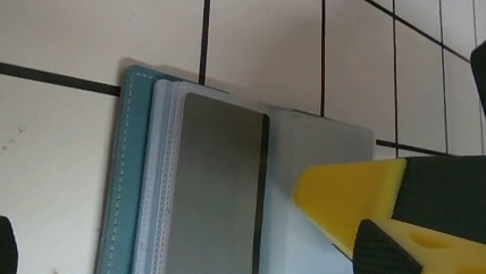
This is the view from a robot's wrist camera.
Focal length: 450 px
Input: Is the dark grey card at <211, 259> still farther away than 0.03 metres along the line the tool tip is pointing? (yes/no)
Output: yes
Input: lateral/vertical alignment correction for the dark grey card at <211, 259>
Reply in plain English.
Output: Needs 0.012 metres to the right and 0.075 metres down to point at the dark grey card at <211, 259>.
